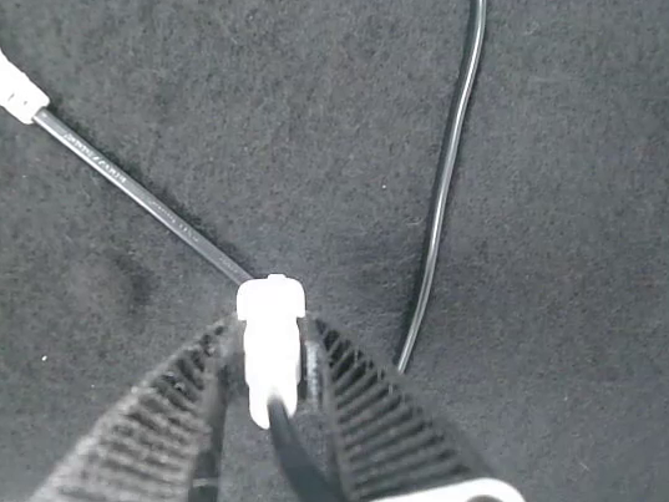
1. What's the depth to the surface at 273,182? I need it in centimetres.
16.2 centimeters
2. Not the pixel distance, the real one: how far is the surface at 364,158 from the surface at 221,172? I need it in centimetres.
4.1 centimeters
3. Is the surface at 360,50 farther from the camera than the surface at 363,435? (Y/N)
Y
